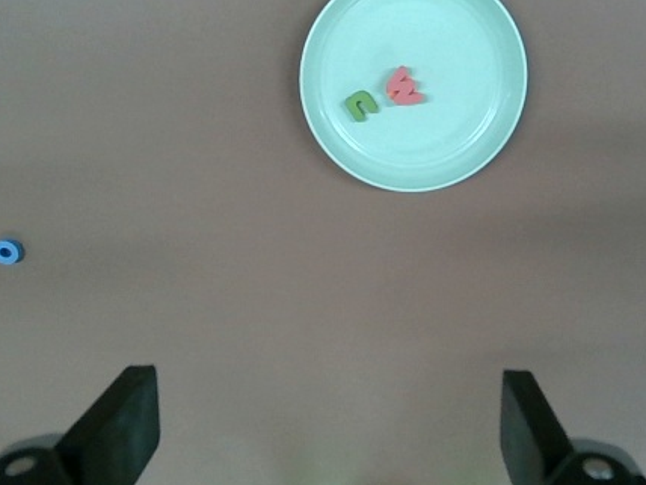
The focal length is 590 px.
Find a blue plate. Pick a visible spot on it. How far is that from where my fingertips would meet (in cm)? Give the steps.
Where the fingertips would meet: pixel (335, 382), depth ≈ 16.4 cm
Blue plate: pixel (421, 17), depth ≈ 51.2 cm
Ahead = object depth - fingertip depth = 51.2 - 16.4 = 34.8 cm
Right of the fingertips ≈ 5.3 cm
Down from the fingertips ≈ -19.3 cm
Total distance = sqrt(ahead^2 + right^2 + down^2) = sqrt(34.8^2 + 5.3^2 + (-19.3)^2) = 40.1 cm
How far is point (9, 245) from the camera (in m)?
0.568
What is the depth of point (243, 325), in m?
0.600
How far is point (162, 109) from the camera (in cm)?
54.0
